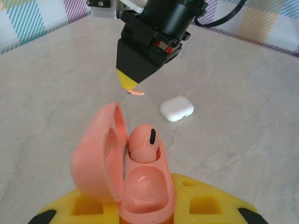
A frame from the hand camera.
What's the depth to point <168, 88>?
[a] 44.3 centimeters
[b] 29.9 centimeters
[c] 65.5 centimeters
[a]
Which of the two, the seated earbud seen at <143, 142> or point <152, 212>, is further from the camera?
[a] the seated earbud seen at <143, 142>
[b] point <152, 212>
[a]
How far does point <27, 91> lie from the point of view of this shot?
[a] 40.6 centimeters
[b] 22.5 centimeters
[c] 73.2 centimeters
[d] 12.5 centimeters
[a]
